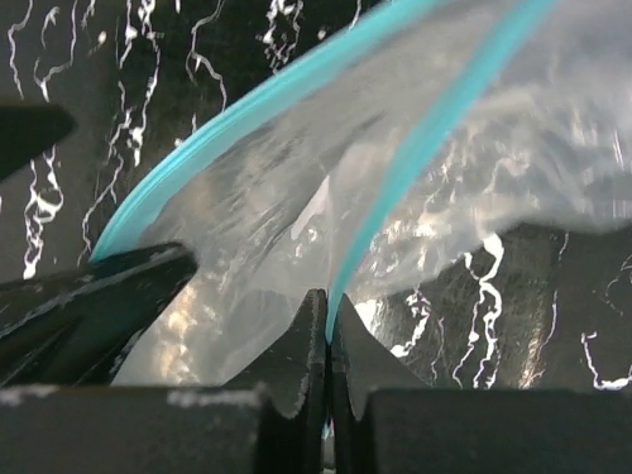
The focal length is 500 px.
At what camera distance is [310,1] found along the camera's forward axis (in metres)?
0.34

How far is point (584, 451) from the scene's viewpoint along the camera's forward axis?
1.21 inches

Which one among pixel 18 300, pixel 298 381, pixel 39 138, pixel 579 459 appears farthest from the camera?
pixel 39 138

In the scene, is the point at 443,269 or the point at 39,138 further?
the point at 443,269

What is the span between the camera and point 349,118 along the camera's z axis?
34.0cm

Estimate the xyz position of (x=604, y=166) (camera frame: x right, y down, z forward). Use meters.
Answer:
(0.201, -0.049, 0.336)

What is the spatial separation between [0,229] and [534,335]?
15.98 inches

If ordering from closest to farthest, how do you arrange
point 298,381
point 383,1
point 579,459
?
point 579,459 < point 298,381 < point 383,1

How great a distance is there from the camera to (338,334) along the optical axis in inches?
4.25

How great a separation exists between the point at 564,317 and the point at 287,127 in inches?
9.53

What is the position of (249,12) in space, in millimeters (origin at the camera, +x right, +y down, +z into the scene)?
(-46, -155, 342)

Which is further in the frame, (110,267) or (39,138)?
(39,138)

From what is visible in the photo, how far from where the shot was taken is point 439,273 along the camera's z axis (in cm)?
35.6

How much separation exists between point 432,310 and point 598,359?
0.13 meters

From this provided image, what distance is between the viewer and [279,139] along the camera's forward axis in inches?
13.66

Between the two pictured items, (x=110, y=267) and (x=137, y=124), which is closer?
(x=110, y=267)

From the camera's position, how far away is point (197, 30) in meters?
0.35

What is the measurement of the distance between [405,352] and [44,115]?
0.28 m

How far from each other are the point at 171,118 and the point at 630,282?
349mm

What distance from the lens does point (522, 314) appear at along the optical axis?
0.35m

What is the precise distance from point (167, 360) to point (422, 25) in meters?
0.30

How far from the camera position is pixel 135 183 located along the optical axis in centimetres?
36.5

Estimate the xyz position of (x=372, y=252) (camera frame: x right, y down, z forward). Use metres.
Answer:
(0.041, 0.011, 0.357)
